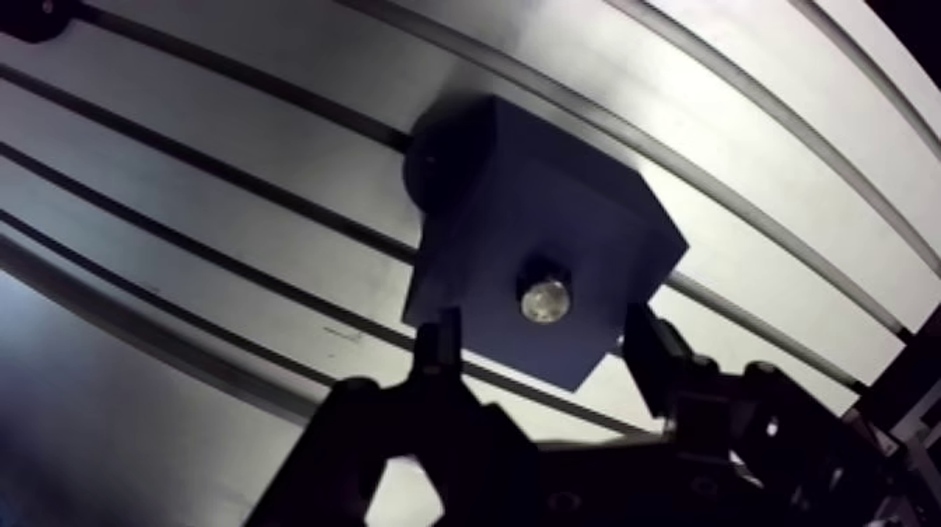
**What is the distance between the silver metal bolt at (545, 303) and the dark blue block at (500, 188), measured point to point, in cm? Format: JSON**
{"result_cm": 4.0}

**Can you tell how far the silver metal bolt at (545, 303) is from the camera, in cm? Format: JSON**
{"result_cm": 17.3}

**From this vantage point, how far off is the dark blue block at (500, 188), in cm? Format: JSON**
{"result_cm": 16.1}

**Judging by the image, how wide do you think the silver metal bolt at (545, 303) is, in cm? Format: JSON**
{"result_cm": 1.6}

